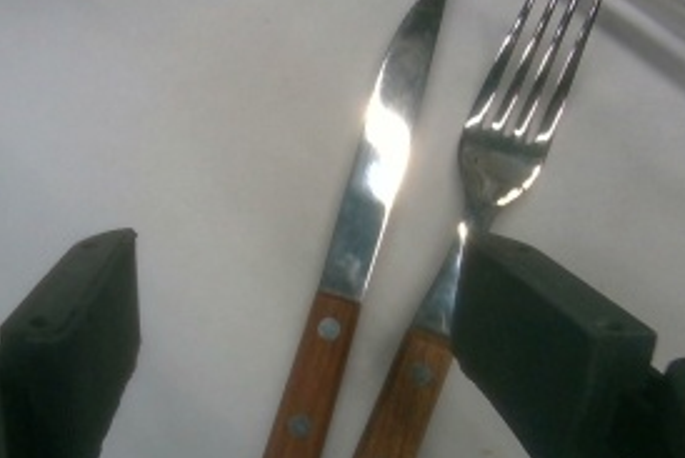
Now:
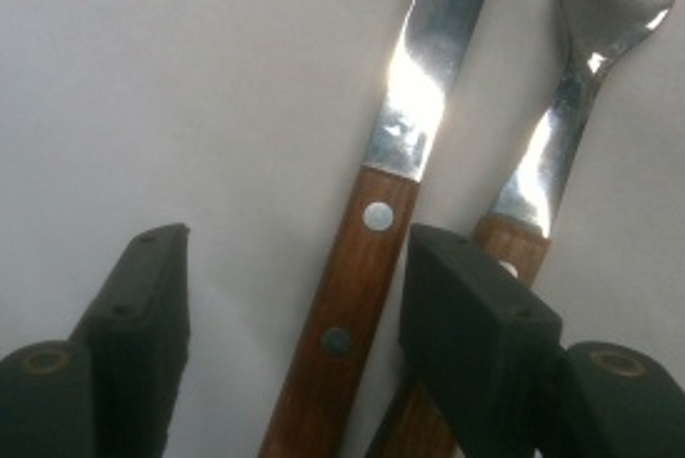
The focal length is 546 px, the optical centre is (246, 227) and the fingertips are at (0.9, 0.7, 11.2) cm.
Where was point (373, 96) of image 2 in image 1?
[326, 237]
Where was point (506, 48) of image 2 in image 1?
[423, 199]
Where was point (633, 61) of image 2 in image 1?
[517, 207]
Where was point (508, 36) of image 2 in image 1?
[425, 190]
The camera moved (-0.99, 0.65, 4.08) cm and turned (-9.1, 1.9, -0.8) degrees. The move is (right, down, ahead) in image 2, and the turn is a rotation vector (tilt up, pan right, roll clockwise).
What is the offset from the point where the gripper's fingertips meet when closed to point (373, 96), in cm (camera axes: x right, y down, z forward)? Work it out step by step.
In image 1: (326, 237)
Lens distortion: small
Without the rotation = (326, 237) rotated by (9.1, -1.9, 0.8) degrees = (309, 151)
Parallax in x = 309 - 373 = -64 px
Pixels from centre = 309 - 246 = 63 px
Depth = (focal length × move right - pixels from centre × move ahead) / parallax = (546 × (-0.99) - 63 × 4.08) / (-64) = (-540.54 - 257.04) / (-64) = -797.58 / (-64) = 12.5 cm
Right of the camera = (x - centre x) × depth / focal length = (373 - 246) × 12.5 / 546 = 2.9 cm
Down from the camera = (y - centre y) × depth / focal length = (96 - 227) × 12.5 / 546 = -3.0 cm
Offset = (right, down, depth) - fingertips = (2.9, -3.0, 12.5) - (0.9, 0.7, 11.2) = (2.0, -3.7, 1.3) cm
Between the fingers? no
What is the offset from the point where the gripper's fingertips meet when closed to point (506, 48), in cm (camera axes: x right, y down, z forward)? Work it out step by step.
In image 1: (423, 199)
Lens distortion: small
Without the rotation = (423, 199) rotated by (9.1, -1.9, 0.8) degrees = (408, 114)
Parallax in x = 408 - 506 = -98 px
Pixels from centre = 408 - 246 = 162 px
Depth = (focal length × move right - pixels from centre × move ahead) / parallax = (546 × (-0.99) - 162 × 4.08) / (-98) = (-540.54 - 660.96) / (-98) = -1201.5 / (-98) = 12.3 cm
Right of the camera = (x - centre x) × depth / focal length = (506 - 246) × 12.3 / 546 = 5.9 cm
Down from the camera = (y - centre y) × depth / focal length = (48 - 227) × 12.3 / 546 = -4.0 cm
Offset = (right, down, depth) - fingertips = (5.9, -4.0, 12.3) - (0.9, 0.7, 11.2) = (5.0, -4.7, 1.1) cm
Between the fingers? no
